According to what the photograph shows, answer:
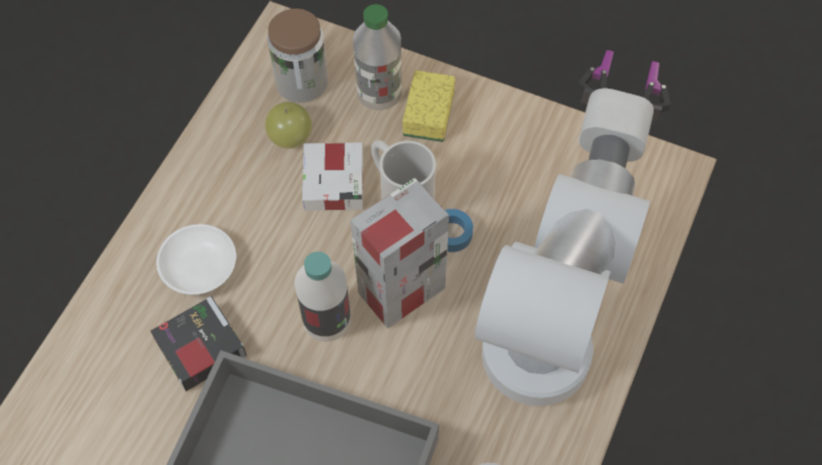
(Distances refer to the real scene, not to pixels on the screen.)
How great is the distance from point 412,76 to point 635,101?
343 millimetres

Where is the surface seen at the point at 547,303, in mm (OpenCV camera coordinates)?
(128, 67, 1052)

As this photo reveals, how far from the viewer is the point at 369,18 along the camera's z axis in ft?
4.53

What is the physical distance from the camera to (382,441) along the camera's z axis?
50.36 inches

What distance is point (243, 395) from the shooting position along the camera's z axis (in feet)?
4.29

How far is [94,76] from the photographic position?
8.471 ft

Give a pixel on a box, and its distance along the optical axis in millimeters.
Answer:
(400, 252), 1210 millimeters

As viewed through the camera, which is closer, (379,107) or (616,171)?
(616,171)

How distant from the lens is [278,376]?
126.7cm

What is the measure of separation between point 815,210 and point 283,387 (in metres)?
1.51

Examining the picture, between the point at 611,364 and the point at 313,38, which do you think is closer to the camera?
the point at 611,364

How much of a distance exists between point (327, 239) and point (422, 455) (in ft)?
1.07

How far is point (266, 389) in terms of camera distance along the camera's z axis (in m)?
1.31

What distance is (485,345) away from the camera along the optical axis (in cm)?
130.4

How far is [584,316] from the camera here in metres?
1.05

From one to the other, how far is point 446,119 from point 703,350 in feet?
3.34

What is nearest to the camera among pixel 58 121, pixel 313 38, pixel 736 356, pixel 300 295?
pixel 300 295

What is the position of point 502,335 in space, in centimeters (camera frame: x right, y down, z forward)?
(8.8, 9.9, 107.2)
